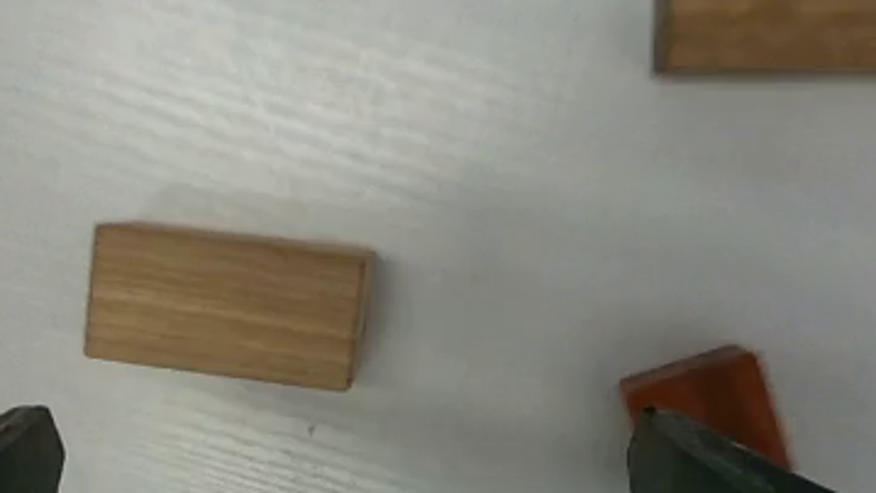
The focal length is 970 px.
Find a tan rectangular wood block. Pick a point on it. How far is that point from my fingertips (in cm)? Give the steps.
Where the fingertips would meet: at (338, 431), depth ≈ 14.9 cm
Tan rectangular wood block: at (203, 301), depth ≈ 19.2 cm
Ahead = object depth - fingertip depth = 19.2 - 14.9 = 4.3 cm
Right of the fingertips ≈ -2.7 cm
Down from the fingertips ≈ -2.0 cm
Distance = sqrt(ahead^2 + right^2 + down^2) = sqrt(4.3^2 + (-2.7)^2 + (-2.0)^2) = 5.5 cm
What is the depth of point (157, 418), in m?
0.23
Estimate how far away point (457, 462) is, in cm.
22.0
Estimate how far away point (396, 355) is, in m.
0.22
